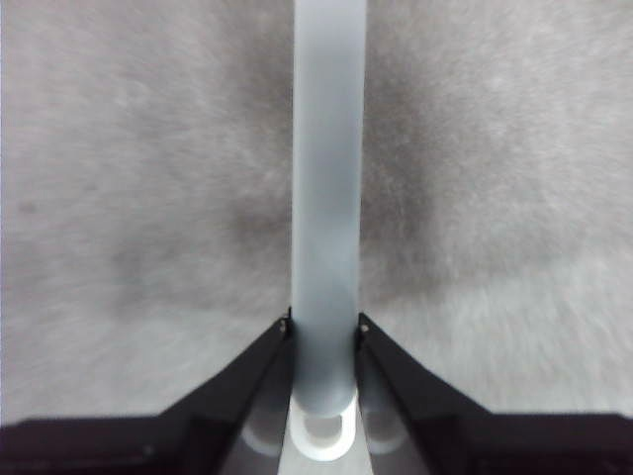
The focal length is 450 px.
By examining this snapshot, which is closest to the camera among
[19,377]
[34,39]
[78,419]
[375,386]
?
[78,419]

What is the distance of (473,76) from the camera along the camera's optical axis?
205 mm

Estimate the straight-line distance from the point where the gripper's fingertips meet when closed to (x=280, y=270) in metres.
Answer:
0.063

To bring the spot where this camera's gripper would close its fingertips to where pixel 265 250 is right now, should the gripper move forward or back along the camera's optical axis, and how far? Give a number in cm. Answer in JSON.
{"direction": "forward", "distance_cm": 6.0}

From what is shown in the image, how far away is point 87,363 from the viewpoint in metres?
0.185

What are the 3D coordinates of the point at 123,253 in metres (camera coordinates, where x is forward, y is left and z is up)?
(0.192, 0.085, -0.007)

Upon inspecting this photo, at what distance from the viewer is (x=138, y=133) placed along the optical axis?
0.199 m

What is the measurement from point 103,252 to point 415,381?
15.3 cm

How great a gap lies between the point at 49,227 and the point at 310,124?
0.469 feet

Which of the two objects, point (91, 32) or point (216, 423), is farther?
point (91, 32)

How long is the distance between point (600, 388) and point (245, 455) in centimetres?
16.7

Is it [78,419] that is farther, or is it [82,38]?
[82,38]

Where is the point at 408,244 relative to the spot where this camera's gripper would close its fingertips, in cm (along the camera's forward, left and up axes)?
(6.1, -3.7, 2.4)

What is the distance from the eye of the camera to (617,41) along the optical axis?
208 mm

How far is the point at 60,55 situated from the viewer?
0.204 m

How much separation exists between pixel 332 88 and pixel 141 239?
0.122m

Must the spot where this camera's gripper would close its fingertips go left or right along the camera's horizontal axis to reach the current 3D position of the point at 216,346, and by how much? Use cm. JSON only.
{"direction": "left", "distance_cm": 4.5}

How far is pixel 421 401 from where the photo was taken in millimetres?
83

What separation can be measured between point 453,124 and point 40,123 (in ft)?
0.602

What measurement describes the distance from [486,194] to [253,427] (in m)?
0.149

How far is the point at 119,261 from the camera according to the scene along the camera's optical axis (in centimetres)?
19.1

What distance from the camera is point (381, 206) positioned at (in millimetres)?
196

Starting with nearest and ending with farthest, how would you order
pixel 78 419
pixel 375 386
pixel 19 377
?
1. pixel 78 419
2. pixel 375 386
3. pixel 19 377

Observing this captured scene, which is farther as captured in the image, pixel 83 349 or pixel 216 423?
pixel 83 349

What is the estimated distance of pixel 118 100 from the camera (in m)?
0.201

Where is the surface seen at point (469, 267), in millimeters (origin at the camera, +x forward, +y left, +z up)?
(193, -62, -13)

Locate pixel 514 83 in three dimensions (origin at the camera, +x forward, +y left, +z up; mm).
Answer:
(204, -86, 70)
